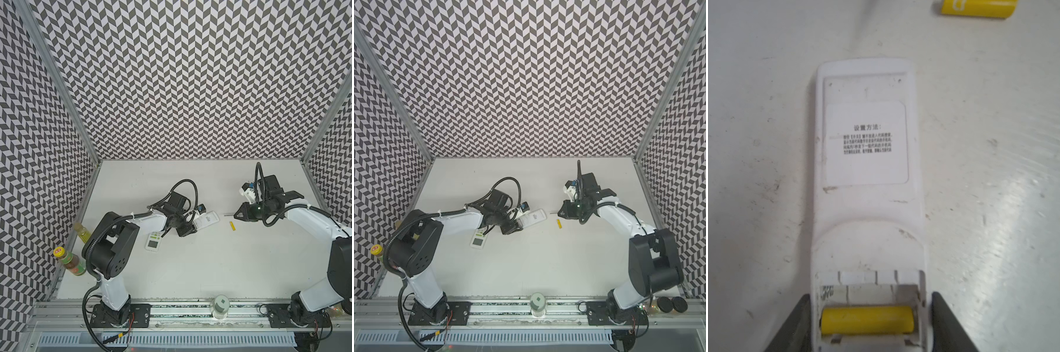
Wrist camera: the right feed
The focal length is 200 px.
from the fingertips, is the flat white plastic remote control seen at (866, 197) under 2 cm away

no

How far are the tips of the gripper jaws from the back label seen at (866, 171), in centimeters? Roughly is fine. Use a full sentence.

Right now, the back label seen at (866, 171) is 6 cm from the gripper tips.

